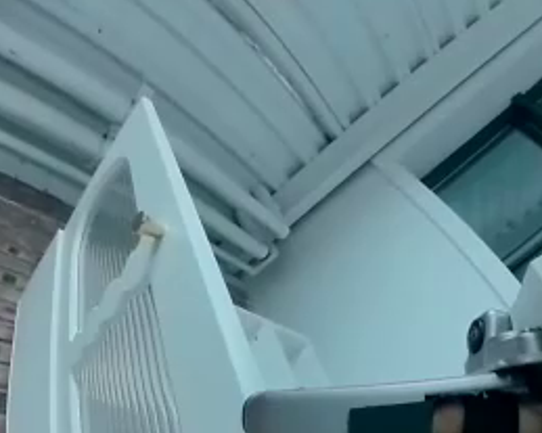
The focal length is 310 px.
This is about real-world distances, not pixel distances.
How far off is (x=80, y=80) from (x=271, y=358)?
1.04 metres

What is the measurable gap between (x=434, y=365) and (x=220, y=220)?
1083 mm

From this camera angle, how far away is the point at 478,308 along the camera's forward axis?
3.842 feet

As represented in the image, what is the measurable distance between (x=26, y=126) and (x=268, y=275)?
1404 mm

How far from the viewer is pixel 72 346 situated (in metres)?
0.29

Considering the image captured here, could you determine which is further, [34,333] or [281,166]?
[281,166]

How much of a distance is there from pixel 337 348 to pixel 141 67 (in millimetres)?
1506

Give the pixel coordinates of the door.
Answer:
(126,354)

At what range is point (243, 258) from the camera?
1.66 meters

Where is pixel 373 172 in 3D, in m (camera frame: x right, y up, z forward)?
(0.555, 0.250, 1.802)

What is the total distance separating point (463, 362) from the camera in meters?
1.09

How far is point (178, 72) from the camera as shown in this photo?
137.4 cm

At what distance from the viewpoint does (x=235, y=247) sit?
5.235ft

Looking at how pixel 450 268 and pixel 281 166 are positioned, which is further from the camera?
pixel 281 166

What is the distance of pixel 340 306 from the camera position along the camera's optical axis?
1499 millimetres

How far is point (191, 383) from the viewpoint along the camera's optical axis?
0.15 metres

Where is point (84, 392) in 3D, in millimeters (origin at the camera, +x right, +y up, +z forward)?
(-178, -161, 234)

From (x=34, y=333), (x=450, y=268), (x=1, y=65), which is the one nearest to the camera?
(x=34, y=333)
